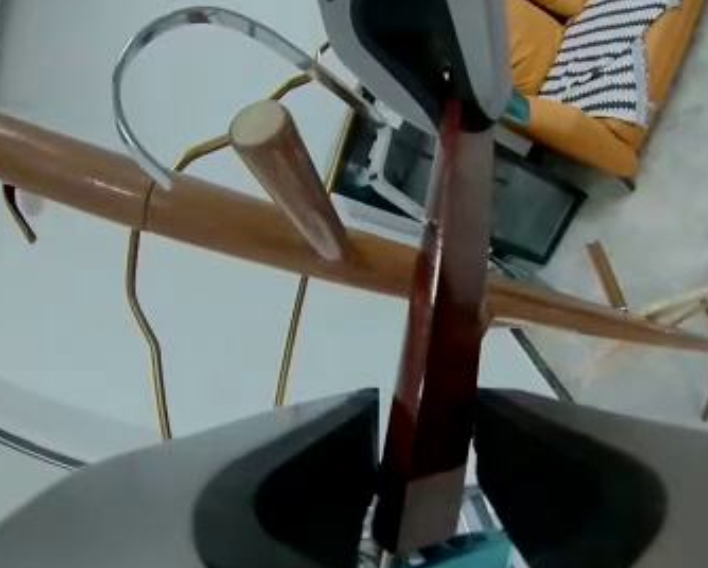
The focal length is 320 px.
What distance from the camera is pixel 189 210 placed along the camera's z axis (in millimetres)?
135

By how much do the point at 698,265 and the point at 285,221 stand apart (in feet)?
4.114

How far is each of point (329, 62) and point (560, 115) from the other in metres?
0.898

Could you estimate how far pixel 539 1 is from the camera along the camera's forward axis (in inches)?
33.29

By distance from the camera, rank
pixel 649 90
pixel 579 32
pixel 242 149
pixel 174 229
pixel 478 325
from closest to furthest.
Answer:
pixel 242 149 < pixel 478 325 < pixel 174 229 < pixel 649 90 < pixel 579 32

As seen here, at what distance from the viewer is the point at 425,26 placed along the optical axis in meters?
0.128

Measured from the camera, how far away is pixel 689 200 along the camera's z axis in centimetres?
69.5

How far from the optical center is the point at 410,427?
104 mm

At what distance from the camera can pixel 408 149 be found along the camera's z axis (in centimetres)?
98.2

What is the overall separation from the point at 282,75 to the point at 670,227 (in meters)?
1.584

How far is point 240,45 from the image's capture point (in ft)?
3.380

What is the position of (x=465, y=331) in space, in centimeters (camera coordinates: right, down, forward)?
(3.9, 1.8, 11.0)

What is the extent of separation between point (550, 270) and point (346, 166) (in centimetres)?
104.2

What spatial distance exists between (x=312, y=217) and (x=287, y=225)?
0.042m

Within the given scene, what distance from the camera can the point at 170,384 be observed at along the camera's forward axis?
2.027 feet

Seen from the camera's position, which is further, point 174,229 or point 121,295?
point 121,295

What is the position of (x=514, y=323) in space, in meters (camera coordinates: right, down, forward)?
(0.117, 0.032, 0.219)

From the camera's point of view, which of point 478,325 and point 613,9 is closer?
point 478,325

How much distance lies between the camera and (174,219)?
0.133 m

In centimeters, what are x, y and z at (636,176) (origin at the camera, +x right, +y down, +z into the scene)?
(107.7, -38.6, 88.5)

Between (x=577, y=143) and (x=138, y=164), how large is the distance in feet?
3.587

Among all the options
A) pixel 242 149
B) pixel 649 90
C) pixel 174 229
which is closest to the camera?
pixel 242 149

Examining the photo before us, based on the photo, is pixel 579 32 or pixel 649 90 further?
pixel 579 32
